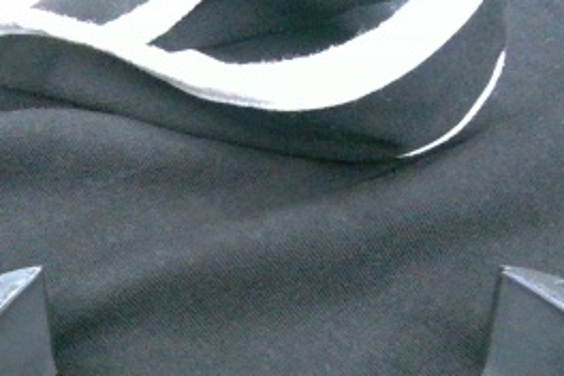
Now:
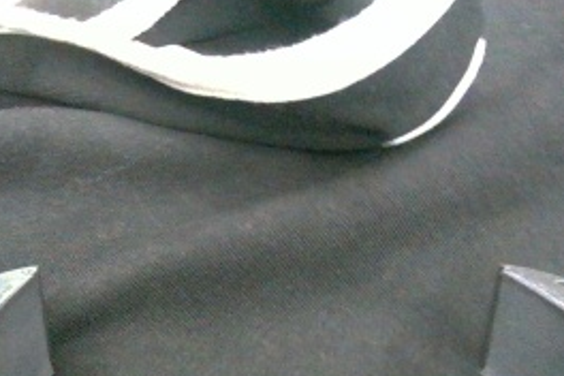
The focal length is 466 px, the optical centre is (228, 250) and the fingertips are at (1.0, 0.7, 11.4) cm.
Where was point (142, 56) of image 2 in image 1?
[157, 60]
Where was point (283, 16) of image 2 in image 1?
[301, 23]
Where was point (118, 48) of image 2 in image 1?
[134, 51]
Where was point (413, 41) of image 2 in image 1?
[431, 53]
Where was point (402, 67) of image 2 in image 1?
[419, 79]
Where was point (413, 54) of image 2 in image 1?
[430, 66]
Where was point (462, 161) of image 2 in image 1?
[478, 176]
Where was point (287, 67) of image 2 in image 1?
[303, 75]
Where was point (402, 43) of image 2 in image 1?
[419, 55]
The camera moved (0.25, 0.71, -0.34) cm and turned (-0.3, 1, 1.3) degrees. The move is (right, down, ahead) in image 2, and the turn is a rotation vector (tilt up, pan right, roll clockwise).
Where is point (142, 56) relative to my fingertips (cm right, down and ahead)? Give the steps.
Match in image 1: (157, 60)
Lens distortion: small
Corrected for the turn = (157, 60) rotated by (0.3, -1, -1.3) degrees = (144, 58)
Disparity in x = 144 - 142 = 2 px, too small to triangulate
Depth ≈ 13.0 cm
Right of the camera = (x - centre x) · depth / focal length = (142 - 228) · 13.0 / 466 = -2.4 cm
Down from the camera = (y - centre y) · depth / focal length = (56 - 250) · 13.0 / 466 = -5.4 cm
From the fingertips = (right, down, depth) - fingertips = (-2.4, -5.4, 13.0) - (1.0, 0.7, 11.4) = (-3.4, -6.1, 1.6) cm
Between the fingers? no
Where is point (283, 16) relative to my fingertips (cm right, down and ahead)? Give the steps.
Match in image 1: (301, 23)
Lens distortion: small
Corrected for the turn = (301, 23) rotated by (0.3, -1, -1.3) degrees = (288, 19)
Disparity in x = 288 - 283 = 5 px, too small to triangulate
Depth ≈ 16.2 cm
Right of the camera = (x - centre x) · depth / focal length = (283 - 228) · 16.2 / 466 = 1.9 cm
Down from the camera = (y - centre y) · depth / focal length = (16 - 250) · 16.2 / 466 = -8.1 cm
From the fingertips = (right, down, depth) - fingertips = (1.9, -8.1, 16.2) - (1.0, 0.7, 11.4) = (0.9, -8.8, 4.8) cm
Between the fingers? no
